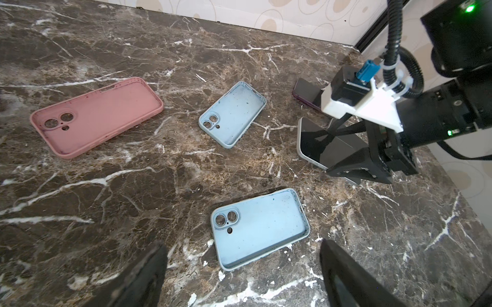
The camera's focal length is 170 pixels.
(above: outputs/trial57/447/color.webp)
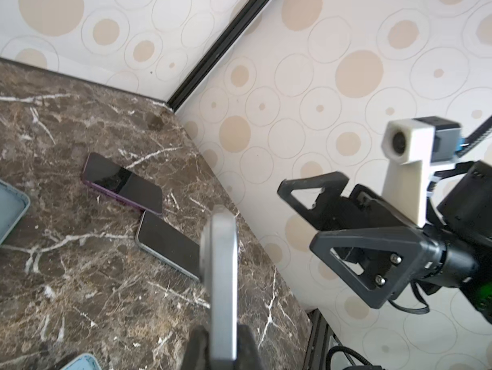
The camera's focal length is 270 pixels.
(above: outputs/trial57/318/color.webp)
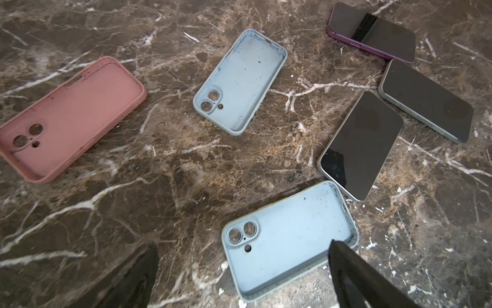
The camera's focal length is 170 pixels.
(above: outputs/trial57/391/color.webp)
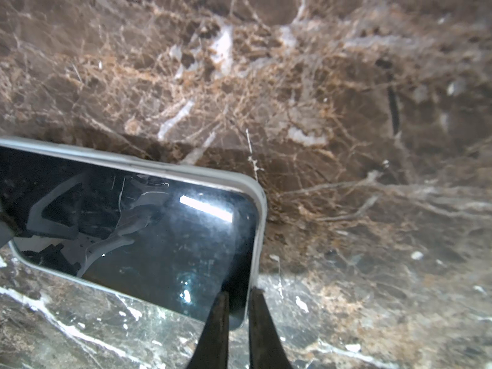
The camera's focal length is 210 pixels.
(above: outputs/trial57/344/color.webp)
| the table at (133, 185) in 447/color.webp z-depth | 231 millimetres. |
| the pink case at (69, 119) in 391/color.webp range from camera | 201 millimetres. |
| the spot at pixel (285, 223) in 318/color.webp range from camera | 791 millimetres. |
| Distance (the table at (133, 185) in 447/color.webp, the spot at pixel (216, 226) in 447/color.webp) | 123 millimetres. |
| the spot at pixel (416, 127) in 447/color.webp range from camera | 197 millimetres. |
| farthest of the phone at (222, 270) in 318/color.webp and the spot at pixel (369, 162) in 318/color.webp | The spot at pixel (369, 162) in 318/color.webp. |
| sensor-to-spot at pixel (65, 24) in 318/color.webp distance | 469 millimetres. |
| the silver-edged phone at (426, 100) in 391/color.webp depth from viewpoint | 260 millimetres. |
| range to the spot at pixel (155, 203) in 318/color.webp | 480 millimetres. |
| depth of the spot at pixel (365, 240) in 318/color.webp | 216 millimetres. |
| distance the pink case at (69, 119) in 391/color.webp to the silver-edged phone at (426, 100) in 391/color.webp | 485 millimetres. |
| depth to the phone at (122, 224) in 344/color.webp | 101 millimetres. |
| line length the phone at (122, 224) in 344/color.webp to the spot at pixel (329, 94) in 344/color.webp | 109 millimetres. |
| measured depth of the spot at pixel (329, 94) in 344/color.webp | 79 millimetres. |
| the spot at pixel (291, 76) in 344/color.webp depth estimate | 80 millimetres. |
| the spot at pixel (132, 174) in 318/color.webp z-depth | 479 millimetres. |
